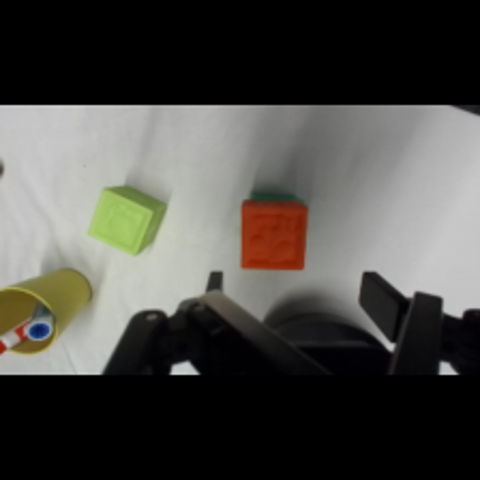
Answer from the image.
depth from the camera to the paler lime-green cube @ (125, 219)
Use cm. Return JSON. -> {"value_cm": 26.9}
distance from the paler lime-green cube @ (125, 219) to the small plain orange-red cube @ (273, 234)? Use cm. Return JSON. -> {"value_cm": 15.6}
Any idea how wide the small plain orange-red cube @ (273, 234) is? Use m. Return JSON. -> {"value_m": 0.052}
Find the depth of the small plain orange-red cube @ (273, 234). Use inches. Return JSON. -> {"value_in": 8.6}
